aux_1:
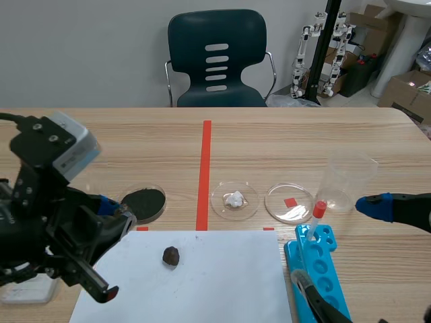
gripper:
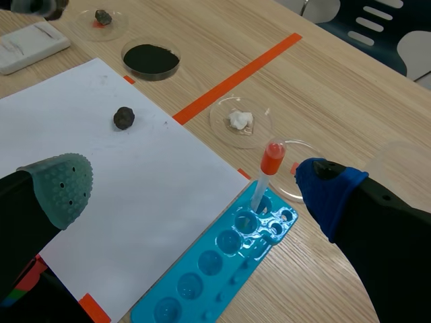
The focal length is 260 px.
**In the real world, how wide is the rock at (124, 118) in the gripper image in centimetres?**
roughly 2.5cm

